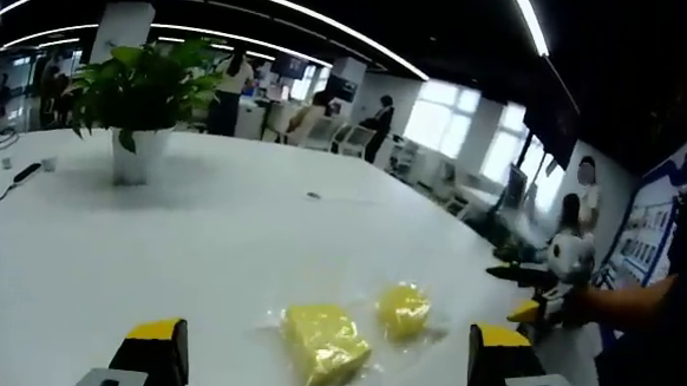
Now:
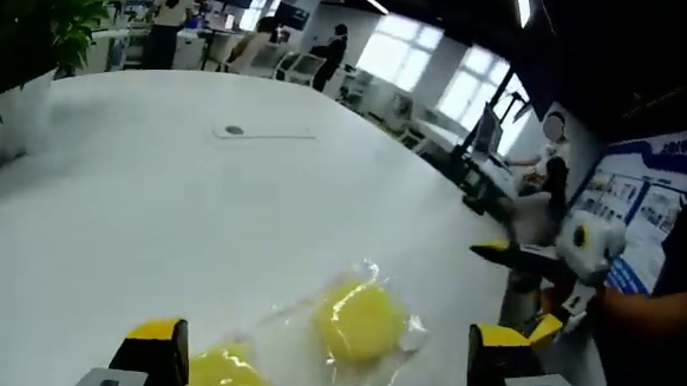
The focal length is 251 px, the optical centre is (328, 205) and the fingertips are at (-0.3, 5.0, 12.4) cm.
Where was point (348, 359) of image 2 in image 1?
[396, 331]
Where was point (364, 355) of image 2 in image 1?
[405, 331]
